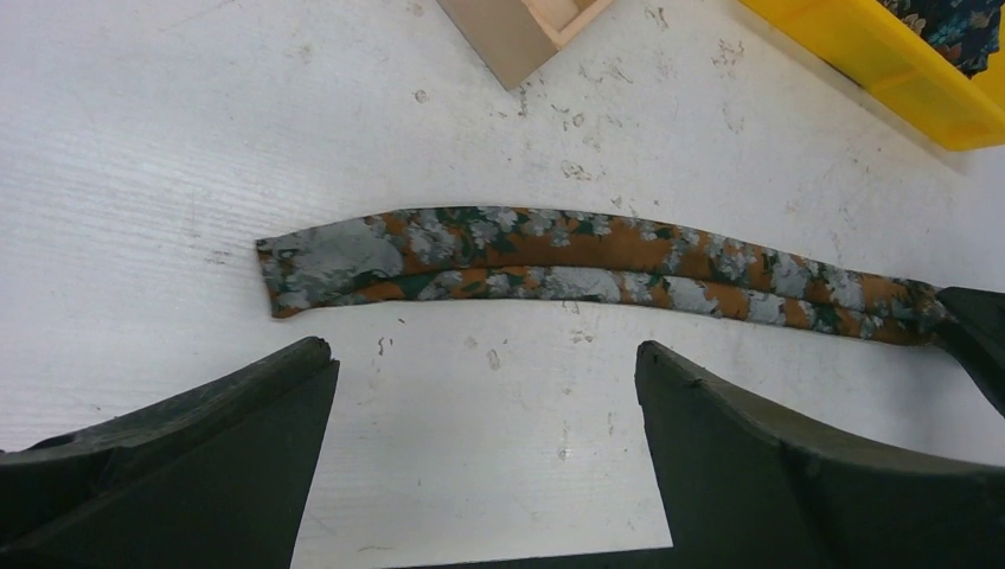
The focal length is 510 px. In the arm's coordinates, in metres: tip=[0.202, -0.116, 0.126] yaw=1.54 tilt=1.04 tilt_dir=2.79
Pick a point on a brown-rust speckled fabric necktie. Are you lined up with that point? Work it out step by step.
Brown-rust speckled fabric necktie: pixel (437, 254)
Going straight down, the gripper lands at: (378, 340)
Offset right in the image ≈ 0.027 m
Offset up in the image ≈ 0.044 m
Image right, in the arm's axes = (cos(yaw), sin(yaw)) = (cos(1.54), sin(1.54)) = (0.031, 1.000)
Image up, in the arm's axes = (-sin(yaw), cos(yaw)) = (-1.000, 0.031)
Move = offset right × image right + offset up × image up = 0.027 × (0.031, 1.000) + 0.044 × (-1.000, 0.031) = (-0.043, 0.028) m
New position = tip + move = (0.202, -0.116) + (-0.043, 0.028) = (0.159, -0.088) m
Length of the move = √((-0.043)² + 0.028²) = 0.051 m
Lined up (within 0.02 m)? 0.051 ≥ 0.02, so no
